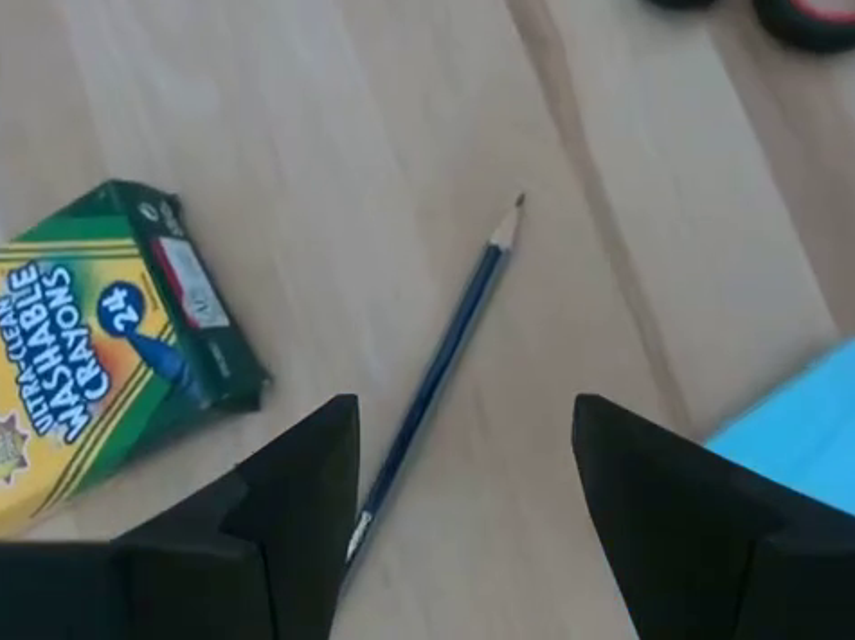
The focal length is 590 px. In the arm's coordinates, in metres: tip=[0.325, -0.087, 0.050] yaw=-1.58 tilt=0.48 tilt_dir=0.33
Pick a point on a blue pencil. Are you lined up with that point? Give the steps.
Blue pencil: at (431, 385)
Going straight down, the gripper lands at: (488, 409)
Offset right in the image ≈ -0.017 m
Offset up in the image ≈ 0.007 m
Image right, in the arm's axes = (cos(yaw), sin(yaw)) = (cos(-1.58), sin(-1.58)) = (-0.009, -1.000)
Image up, in the arm's axes = (-sin(yaw), cos(yaw)) = (1.000, -0.009)
Move = offset right × image right + offset up × image up = -0.017 × (-0.009, -1.000) + 0.007 × (1.000, -0.009) = (0.007, 0.017) m
Goal = tip + move = (0.325, -0.087) + (0.007, 0.017) = (0.332, -0.070) m
Distance to move = √(0.007² + 0.017²) = 0.018 m
Lined up (within 0.02 m)? 0.018 < 0.02, so yes
